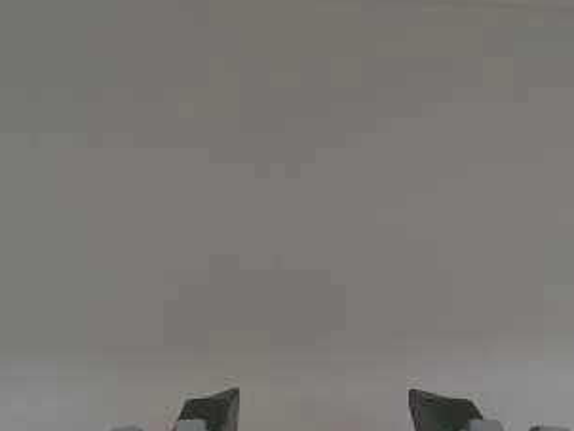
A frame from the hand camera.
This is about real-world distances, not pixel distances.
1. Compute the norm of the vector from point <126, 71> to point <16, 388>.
Approx. 18.8cm.
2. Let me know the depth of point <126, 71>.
Approx. 40.3cm.
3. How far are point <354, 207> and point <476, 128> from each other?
Approx. 8.7cm.
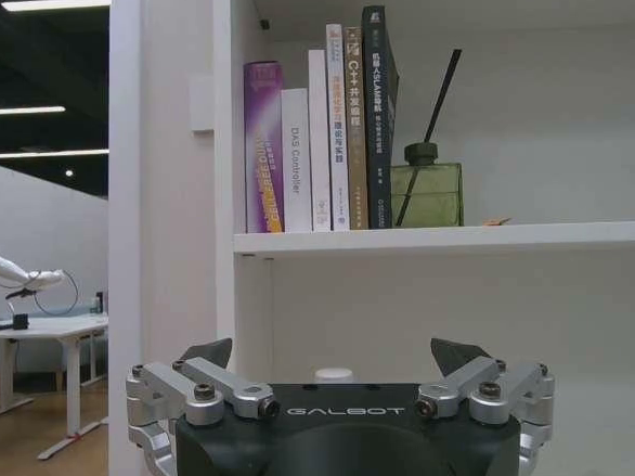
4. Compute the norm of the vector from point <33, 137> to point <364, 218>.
Approx. 716.8cm.
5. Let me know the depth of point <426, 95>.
Approx. 66.4cm.
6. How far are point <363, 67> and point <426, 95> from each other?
Approx. 21.8cm.
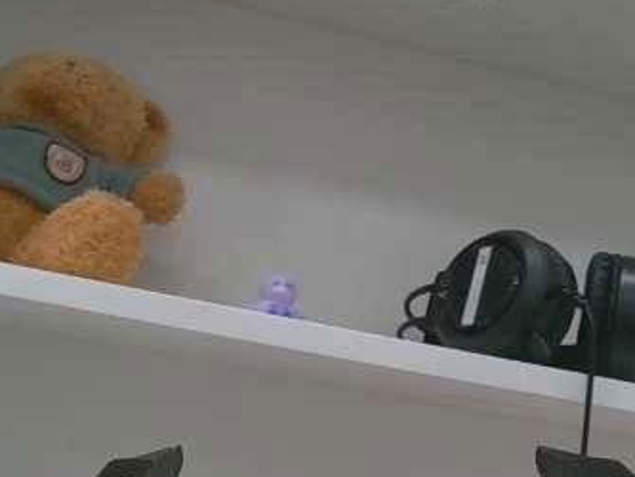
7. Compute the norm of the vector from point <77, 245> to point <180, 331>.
Approx. 8.7cm.
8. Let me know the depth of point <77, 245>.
Approx. 46.6cm.
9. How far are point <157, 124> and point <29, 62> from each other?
Approx. 12.2cm.
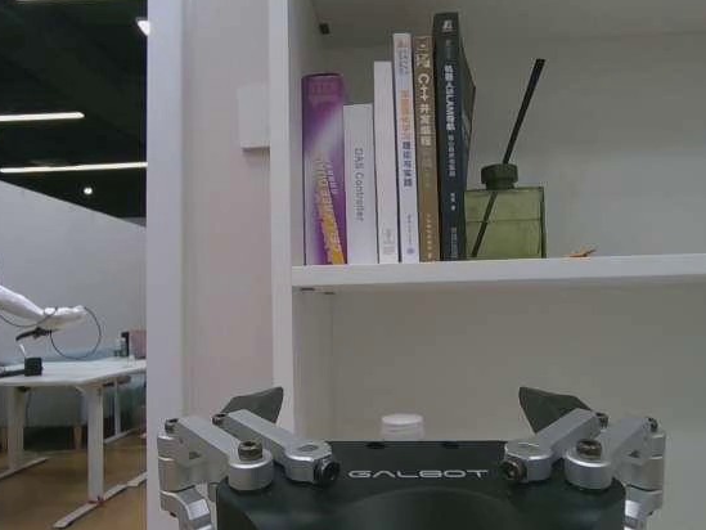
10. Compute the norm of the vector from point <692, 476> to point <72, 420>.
Approx. 423.4cm.
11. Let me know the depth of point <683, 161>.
Approx. 65.7cm.
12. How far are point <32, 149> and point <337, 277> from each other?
Approx. 732.2cm.
